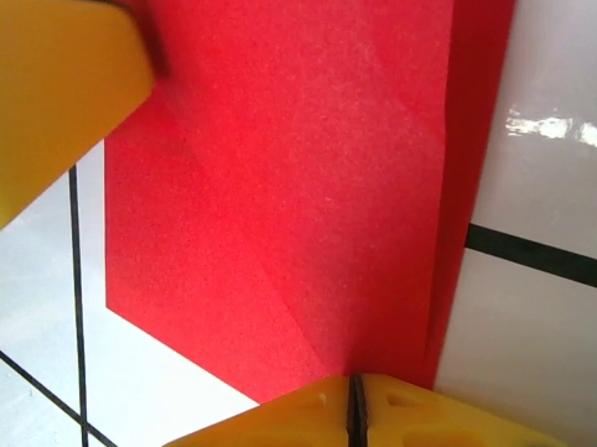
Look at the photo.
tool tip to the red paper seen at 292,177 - 4.4 cm.
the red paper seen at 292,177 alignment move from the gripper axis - 1.2 cm to the left and 4.0 cm up.
